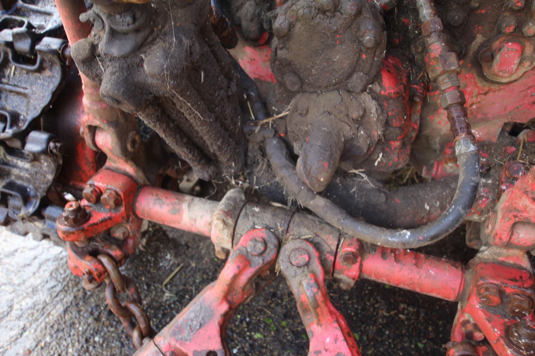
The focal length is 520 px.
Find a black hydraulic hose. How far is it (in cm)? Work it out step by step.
Position in the image: (370, 229)
Edge pixels: (283, 186), (465, 215)
Span in pixels = sqrt((465 - 283)**2 + (215 - 186)**2) = 184 px
True span ~ 22.2 cm
Depth = focal length * true span / span in pixels = 520 * 22.2 / 184 = 62.7 cm
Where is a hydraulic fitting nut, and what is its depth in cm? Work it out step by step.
Position in the image: (443, 65)
Edge pixels: (427, 71), (457, 59)
Span in pixels = sqrt((457 - 427)**2 + (71 - 59)**2) = 32 px
True span ~ 3.7 cm
Depth = focal length * true span / span in pixels = 520 * 3.7 / 32 = 60.1 cm
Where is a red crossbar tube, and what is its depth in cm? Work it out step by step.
Position in the image: (414, 272)
Edge pixels: (362, 259), (463, 284)
Span in pixels = sqrt((463 - 362)**2 + (284 - 259)**2) = 104 px
True span ~ 13.7 cm
Depth = focal length * true span / span in pixels = 520 * 13.7 / 104 = 68.5 cm
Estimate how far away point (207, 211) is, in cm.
76.3
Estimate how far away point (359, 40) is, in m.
0.633
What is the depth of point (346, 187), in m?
0.739
